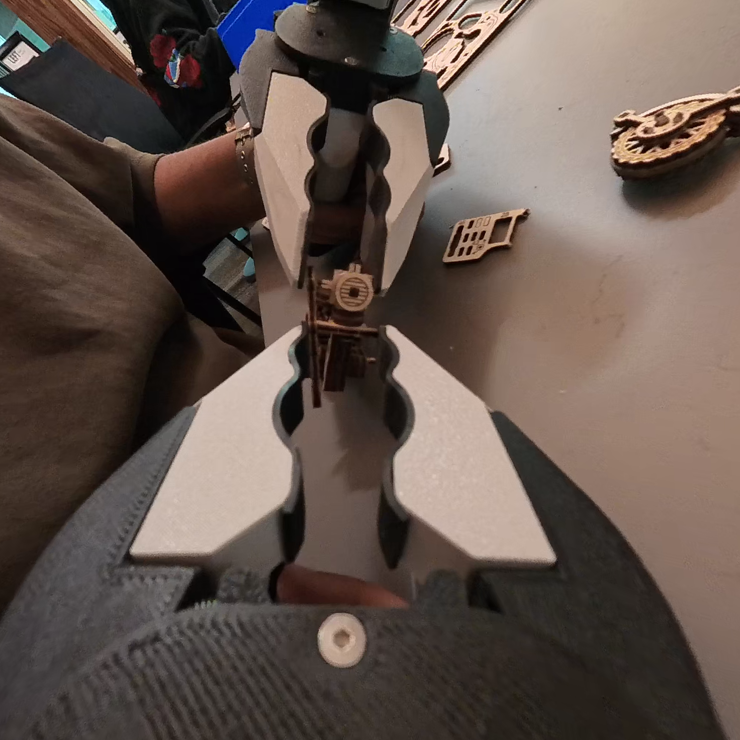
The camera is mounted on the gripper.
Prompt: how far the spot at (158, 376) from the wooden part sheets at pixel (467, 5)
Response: approximately 41.2 centimeters

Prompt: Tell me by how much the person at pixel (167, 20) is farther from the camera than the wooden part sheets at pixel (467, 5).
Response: approximately 64.5 centimeters

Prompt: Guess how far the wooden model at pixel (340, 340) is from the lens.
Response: approximately 15.1 centimeters

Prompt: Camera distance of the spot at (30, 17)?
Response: approximately 133.6 centimeters

